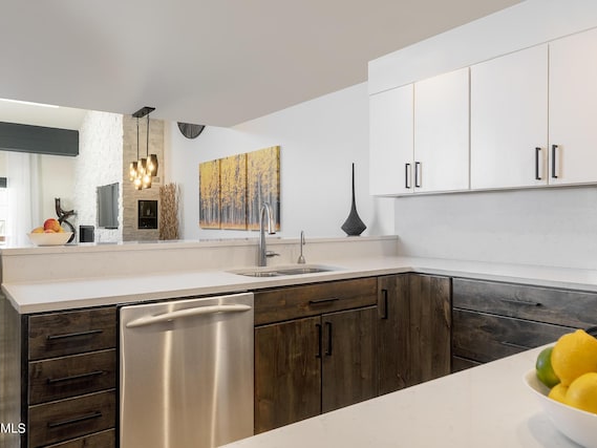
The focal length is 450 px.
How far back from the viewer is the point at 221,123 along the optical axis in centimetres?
534

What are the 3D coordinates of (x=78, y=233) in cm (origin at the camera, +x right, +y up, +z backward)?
(-497, -21, -991)

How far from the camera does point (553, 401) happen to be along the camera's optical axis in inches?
21.8

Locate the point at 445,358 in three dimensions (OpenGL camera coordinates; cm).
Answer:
(78, -72, -240)

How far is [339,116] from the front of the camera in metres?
4.04

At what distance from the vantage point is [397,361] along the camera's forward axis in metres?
2.54

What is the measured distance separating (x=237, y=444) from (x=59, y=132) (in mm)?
10319

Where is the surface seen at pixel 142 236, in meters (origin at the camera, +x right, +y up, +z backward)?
(-2.59, -0.21, -7.32)

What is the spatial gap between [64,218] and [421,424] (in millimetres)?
10614

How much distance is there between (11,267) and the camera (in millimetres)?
1995

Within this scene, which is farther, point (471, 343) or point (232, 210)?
point (232, 210)

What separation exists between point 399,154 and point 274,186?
2.05 meters

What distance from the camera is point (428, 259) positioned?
3.06 m

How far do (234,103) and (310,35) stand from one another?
67.4 inches

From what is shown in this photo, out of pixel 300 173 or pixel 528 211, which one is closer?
pixel 528 211

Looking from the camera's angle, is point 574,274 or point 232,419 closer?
point 232,419

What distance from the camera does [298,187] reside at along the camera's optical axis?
4514mm

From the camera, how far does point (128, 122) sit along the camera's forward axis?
7.28m

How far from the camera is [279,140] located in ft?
15.9

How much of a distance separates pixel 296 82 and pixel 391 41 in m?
1.07

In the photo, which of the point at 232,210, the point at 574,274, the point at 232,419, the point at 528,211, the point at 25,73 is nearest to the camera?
the point at 232,419

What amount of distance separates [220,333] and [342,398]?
32.2 inches

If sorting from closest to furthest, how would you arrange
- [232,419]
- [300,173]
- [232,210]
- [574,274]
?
[232,419], [574,274], [300,173], [232,210]
